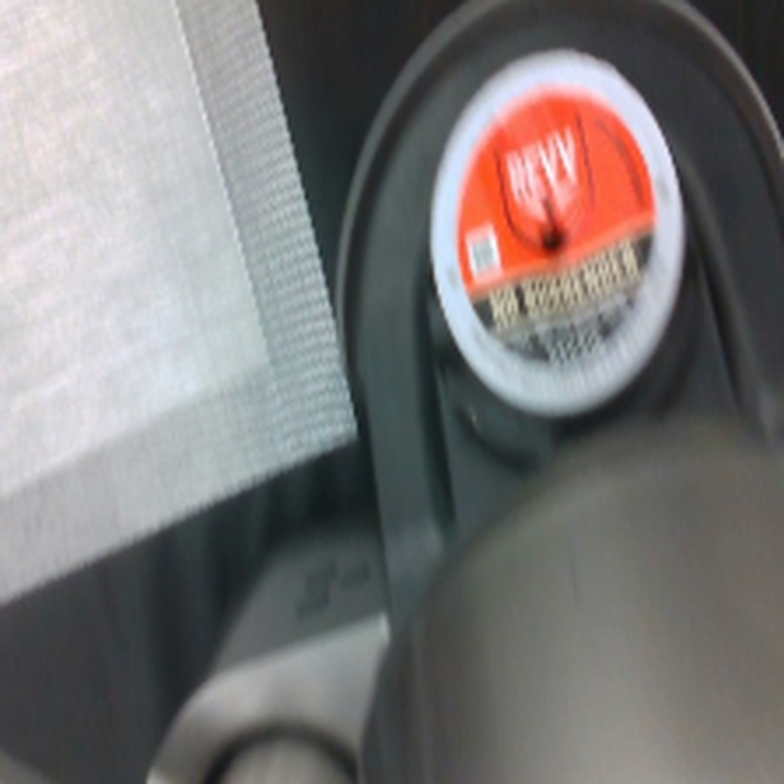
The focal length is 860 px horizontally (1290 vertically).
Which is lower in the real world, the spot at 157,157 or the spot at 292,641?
The spot at 157,157
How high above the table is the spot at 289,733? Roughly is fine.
5 inches
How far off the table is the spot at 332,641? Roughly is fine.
5 inches
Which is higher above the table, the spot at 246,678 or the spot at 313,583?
The spot at 246,678
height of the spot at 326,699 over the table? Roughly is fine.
5 inches
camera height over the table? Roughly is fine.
19 inches
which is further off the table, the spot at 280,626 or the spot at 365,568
The spot at 280,626
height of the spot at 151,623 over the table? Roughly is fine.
0 inches
